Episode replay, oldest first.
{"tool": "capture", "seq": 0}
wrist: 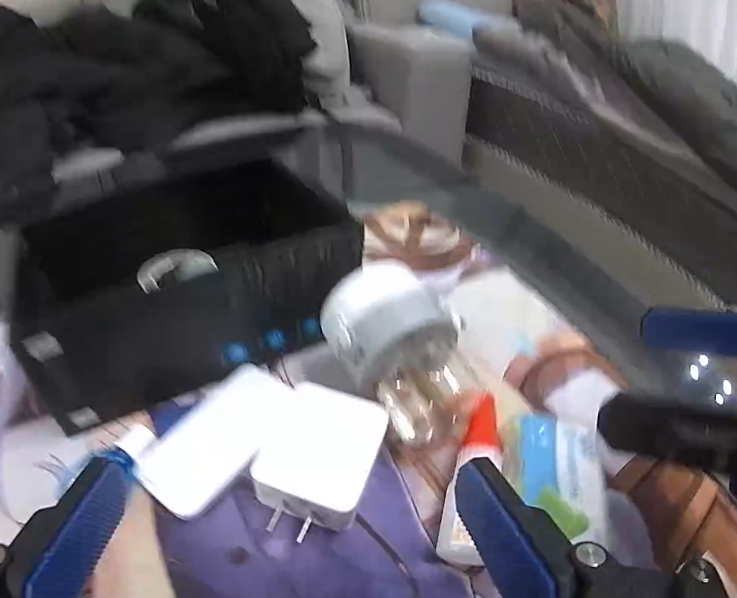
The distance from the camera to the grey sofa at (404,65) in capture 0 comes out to 85.0 centimetres.
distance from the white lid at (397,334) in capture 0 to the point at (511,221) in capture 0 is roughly 25.6 centimetres
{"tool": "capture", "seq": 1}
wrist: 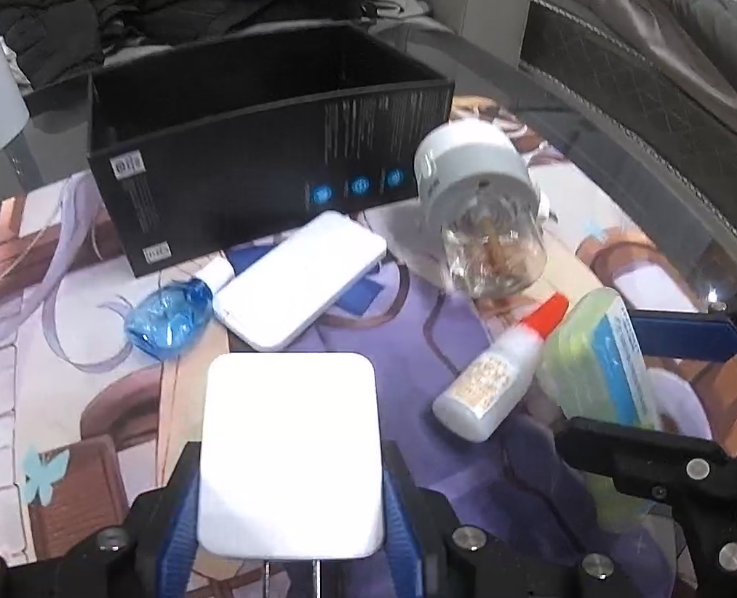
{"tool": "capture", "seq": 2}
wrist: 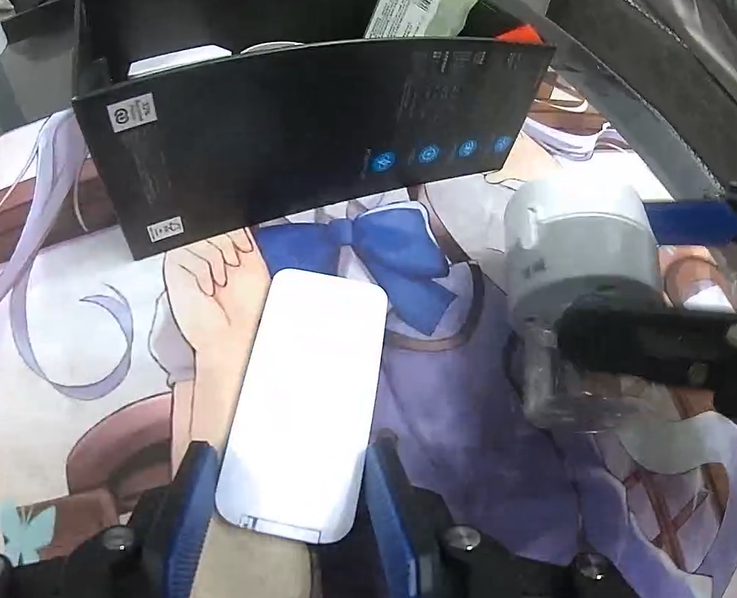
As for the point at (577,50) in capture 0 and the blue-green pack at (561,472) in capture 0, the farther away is the point at (577,50) in capture 0.
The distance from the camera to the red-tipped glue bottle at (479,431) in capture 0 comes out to 19.3 centimetres.
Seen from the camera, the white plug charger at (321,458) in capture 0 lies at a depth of 16.9 centimetres.
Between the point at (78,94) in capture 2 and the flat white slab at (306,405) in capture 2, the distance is 10.9 centimetres.
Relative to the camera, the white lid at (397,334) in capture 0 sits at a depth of 18.8 centimetres.
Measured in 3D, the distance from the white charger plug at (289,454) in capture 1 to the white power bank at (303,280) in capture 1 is 10.4 centimetres.
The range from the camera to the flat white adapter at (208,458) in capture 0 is 17.9 centimetres.
